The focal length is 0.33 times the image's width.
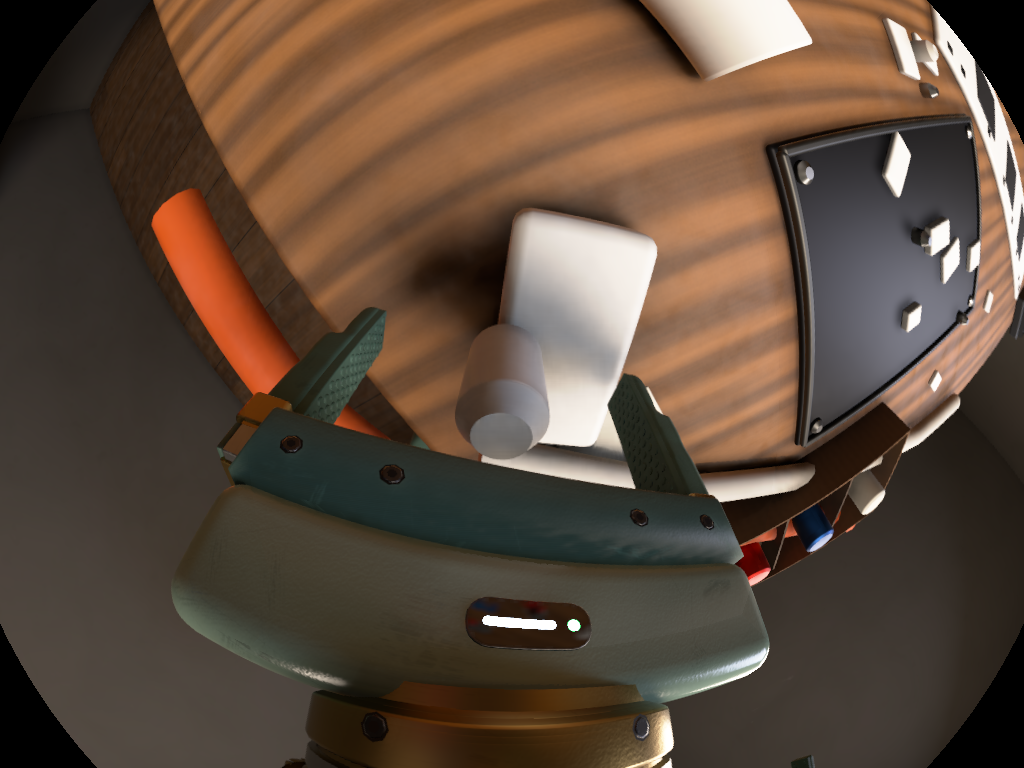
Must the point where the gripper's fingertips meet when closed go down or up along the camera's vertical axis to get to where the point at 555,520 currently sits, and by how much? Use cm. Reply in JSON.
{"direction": "down", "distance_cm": 3.6}

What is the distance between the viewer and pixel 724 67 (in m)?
0.080

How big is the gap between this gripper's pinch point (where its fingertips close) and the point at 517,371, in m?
0.030

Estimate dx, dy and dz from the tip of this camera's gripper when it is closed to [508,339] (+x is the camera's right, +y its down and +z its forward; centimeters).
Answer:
(0.2, -0.8, -0.7)

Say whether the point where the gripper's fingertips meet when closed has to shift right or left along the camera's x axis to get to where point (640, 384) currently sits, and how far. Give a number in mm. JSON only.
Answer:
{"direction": "right", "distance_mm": 62}

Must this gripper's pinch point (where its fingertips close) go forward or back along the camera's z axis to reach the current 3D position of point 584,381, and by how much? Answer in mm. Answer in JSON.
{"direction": "forward", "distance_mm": 24}

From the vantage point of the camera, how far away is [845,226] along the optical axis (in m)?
0.137

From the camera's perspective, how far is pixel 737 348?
0.662 feet

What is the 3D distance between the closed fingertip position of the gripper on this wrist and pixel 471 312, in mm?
55

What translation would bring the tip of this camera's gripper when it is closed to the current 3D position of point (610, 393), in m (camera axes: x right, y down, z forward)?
(0.057, 0.016, 0.029)

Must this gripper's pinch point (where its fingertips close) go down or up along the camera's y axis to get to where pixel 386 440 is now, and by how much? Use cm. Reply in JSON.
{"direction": "down", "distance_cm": 2.2}

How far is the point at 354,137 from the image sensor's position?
5.35 inches

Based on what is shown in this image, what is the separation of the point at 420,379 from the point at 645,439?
5.84 inches

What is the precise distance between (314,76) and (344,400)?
18.5cm

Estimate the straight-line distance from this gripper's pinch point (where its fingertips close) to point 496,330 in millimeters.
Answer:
14

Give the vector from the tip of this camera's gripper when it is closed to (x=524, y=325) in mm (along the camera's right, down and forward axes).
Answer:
(9, -17, 8)

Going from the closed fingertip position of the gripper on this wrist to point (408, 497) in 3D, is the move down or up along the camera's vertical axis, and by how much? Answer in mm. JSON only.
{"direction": "down", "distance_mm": 30}

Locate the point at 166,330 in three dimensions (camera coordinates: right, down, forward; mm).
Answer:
(-1380, -214, 847)

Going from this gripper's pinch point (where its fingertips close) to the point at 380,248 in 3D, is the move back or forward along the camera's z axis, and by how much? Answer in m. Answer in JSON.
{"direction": "forward", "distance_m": 0.019}

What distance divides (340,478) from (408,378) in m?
0.171
